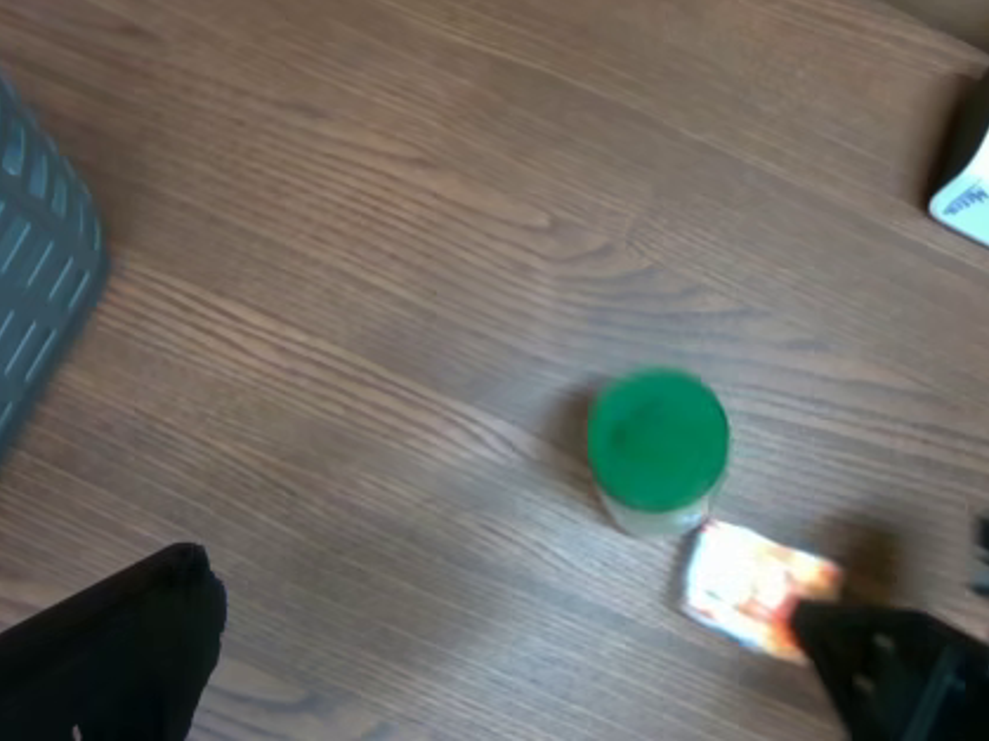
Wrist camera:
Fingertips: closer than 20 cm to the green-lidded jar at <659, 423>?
no
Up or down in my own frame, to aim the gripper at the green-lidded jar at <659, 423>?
down
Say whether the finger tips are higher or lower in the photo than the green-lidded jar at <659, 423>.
lower
